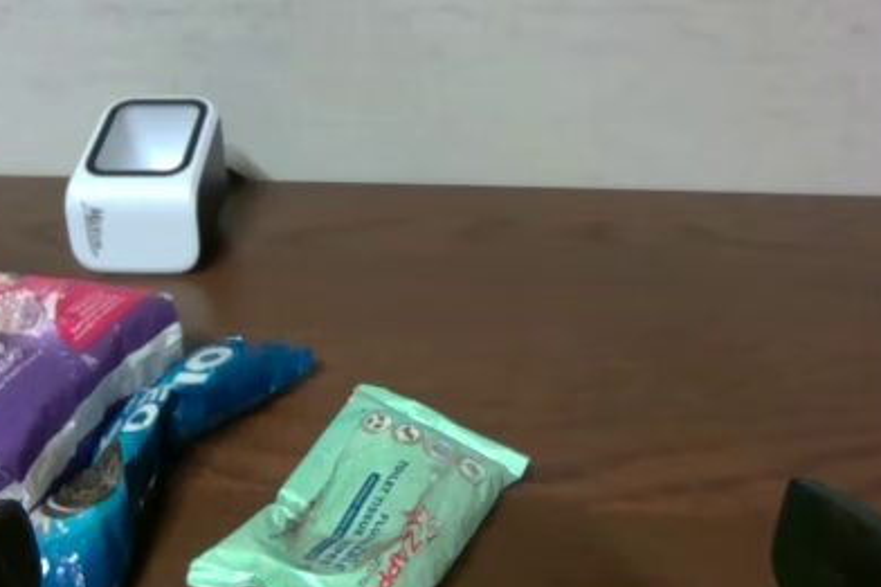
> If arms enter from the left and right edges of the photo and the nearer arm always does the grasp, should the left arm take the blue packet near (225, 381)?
Yes
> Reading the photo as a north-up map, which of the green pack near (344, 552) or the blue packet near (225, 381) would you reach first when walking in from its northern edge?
The blue packet
